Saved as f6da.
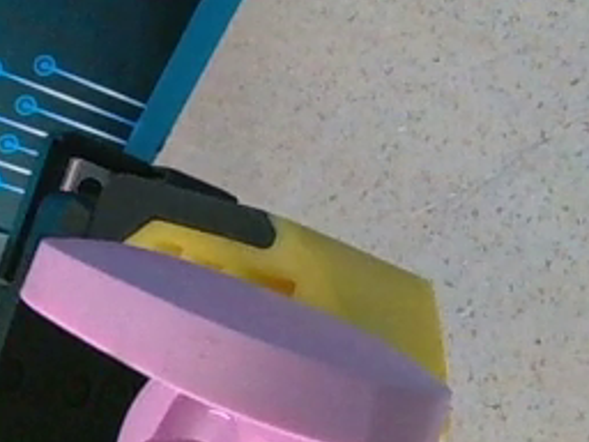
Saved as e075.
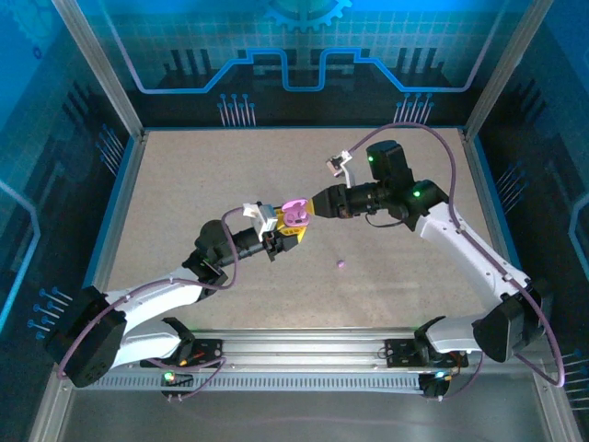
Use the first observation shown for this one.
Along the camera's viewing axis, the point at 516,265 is 17.1 in out.
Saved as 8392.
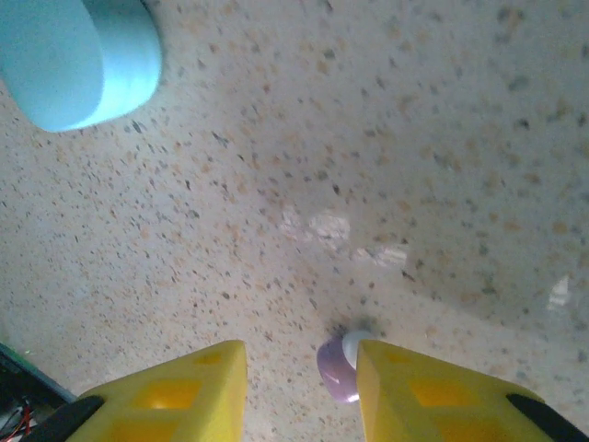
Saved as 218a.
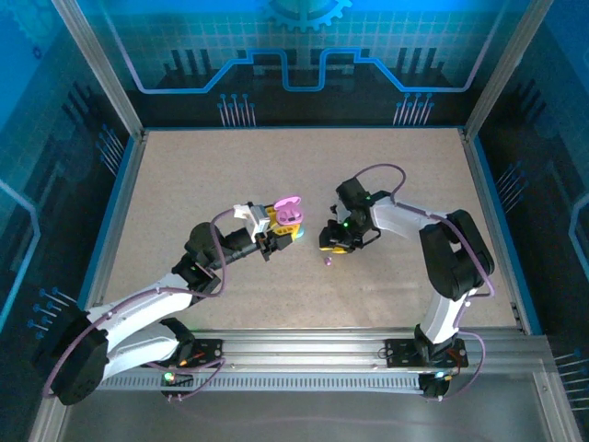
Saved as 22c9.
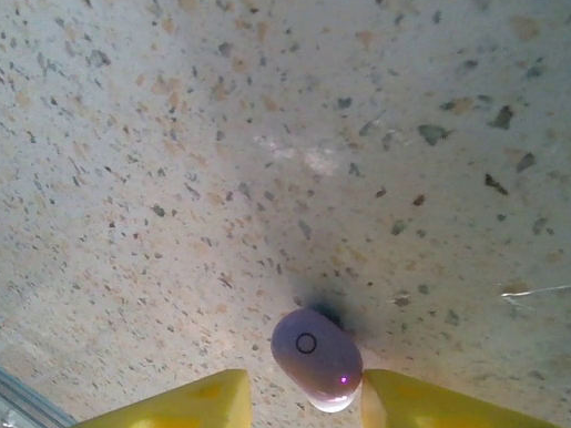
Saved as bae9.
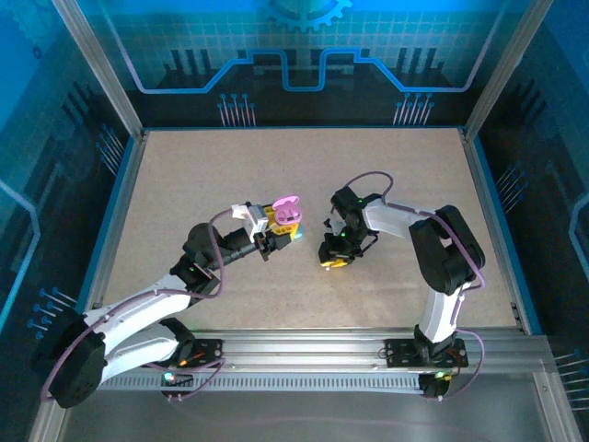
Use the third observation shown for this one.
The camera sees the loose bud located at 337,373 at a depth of 4.5 in.
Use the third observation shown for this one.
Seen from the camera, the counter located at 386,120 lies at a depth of 3.5 in.
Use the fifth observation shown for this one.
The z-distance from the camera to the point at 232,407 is 2.9 in.
